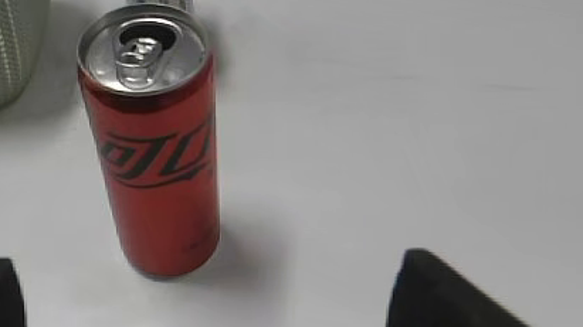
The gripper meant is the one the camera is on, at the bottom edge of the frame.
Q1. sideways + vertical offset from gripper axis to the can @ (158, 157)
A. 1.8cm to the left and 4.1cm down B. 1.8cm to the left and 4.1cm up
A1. A

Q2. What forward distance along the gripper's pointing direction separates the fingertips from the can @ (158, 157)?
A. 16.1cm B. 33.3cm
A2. A

